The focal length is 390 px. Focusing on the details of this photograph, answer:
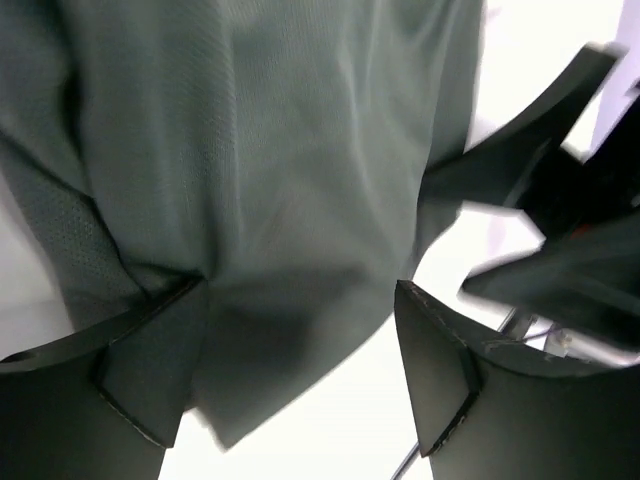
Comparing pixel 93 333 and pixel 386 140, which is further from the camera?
pixel 386 140

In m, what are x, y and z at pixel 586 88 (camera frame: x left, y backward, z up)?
(-0.143, -0.202, 0.081)

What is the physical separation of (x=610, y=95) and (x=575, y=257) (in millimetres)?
491

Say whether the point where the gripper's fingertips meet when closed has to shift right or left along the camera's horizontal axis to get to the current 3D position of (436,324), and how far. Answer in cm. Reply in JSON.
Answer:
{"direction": "right", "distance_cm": 3.6}

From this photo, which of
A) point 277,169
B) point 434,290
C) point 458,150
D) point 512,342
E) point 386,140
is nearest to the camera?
point 512,342

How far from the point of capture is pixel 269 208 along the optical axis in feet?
0.47

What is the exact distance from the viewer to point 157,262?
4.69 inches

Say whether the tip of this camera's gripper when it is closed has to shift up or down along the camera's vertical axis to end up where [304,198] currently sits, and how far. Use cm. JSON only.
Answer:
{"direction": "up", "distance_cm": 3.4}

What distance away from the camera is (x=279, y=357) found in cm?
17.2

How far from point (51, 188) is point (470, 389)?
11.1cm

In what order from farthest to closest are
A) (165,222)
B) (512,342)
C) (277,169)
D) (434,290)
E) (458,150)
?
1. (434,290)
2. (458,150)
3. (277,169)
4. (165,222)
5. (512,342)

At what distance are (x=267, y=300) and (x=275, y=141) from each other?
0.206ft

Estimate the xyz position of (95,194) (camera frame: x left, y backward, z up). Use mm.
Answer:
(58, -105, 13)

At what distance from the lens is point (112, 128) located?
0.326 feet

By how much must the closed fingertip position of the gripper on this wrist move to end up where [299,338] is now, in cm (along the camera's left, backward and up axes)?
(0.0, -2.7, -2.6)

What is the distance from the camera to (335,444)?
288mm

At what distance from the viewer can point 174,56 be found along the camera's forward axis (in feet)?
0.33

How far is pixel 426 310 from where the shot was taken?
0.11m

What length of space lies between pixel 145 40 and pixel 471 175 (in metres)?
0.19

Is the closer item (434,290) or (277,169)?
(277,169)

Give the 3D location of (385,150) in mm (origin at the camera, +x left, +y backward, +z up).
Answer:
(-35, -185, 44)

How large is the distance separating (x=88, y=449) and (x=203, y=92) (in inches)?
3.45

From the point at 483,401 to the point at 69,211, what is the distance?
10.9cm

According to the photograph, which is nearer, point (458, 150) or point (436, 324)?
point (436, 324)

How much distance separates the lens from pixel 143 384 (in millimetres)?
97

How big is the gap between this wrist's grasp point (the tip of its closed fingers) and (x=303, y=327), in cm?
3.3

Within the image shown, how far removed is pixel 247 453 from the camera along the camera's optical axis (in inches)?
8.53
